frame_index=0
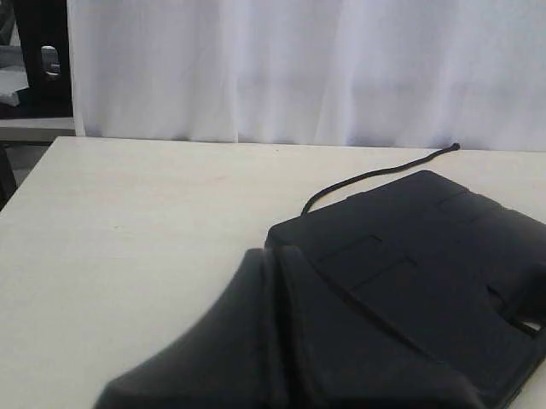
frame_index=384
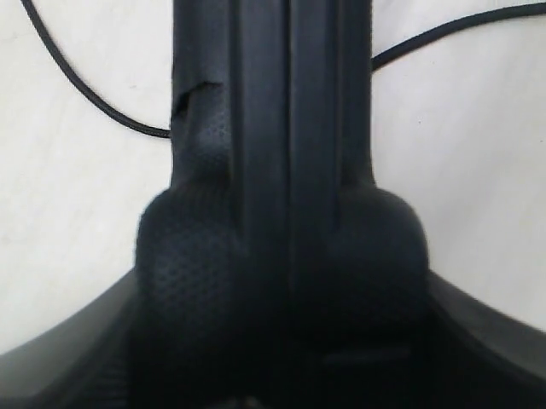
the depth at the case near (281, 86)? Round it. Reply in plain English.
The camera depth at the case near (281, 86) is 7 cm.
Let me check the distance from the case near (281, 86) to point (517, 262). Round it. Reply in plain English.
The 3D distance between the case near (281, 86) and point (517, 262) comes to 25 cm.
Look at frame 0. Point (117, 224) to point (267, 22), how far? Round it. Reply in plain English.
Point (117, 224) and point (267, 22) are 34 cm apart.
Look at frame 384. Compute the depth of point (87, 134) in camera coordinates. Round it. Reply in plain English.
The picture puts point (87, 134) at a depth of 32 cm.
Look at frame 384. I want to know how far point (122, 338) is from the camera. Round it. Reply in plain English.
Measured from the camera, point (122, 338) is 8 cm away.
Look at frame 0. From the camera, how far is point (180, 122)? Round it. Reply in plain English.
Relative to the camera, point (180, 122) sits at a depth of 64 cm.
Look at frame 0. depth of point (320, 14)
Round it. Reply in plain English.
The camera is separated from point (320, 14) by 58 cm.
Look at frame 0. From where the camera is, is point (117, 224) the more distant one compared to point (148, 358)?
Yes
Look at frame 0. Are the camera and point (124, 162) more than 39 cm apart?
Yes
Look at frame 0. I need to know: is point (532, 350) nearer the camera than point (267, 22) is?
Yes
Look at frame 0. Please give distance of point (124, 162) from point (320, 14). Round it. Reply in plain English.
distance from point (124, 162) to point (320, 14) is roughly 34 cm
